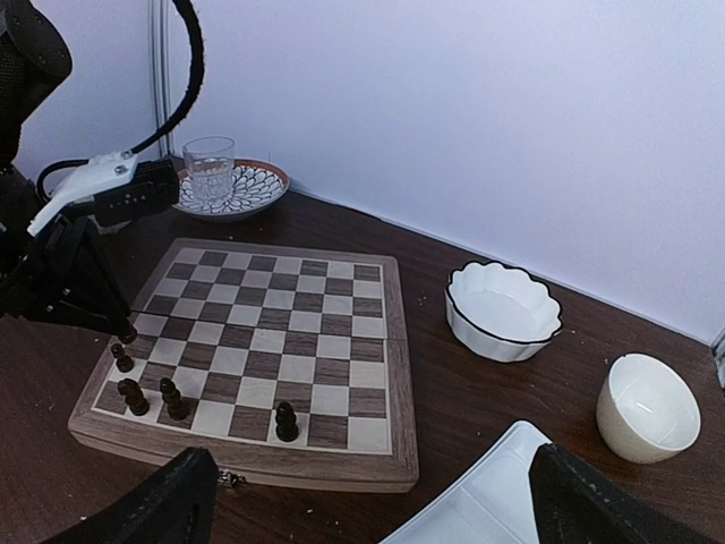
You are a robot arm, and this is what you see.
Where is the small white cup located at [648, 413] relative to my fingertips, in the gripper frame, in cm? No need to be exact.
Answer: Right: 29 centimetres; down: 17 centimetres; forward: 16 centimetres
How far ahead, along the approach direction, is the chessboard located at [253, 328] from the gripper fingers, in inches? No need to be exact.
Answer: ~9 inches
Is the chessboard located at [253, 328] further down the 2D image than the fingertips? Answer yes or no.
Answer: No
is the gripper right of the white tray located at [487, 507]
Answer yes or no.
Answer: No
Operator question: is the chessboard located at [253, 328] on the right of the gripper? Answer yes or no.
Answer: No
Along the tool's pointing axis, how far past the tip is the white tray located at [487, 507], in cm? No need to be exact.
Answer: ~9 centimetres
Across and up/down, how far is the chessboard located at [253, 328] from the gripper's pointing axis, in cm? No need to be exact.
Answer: Left: 11 centimetres; down: 11 centimetres
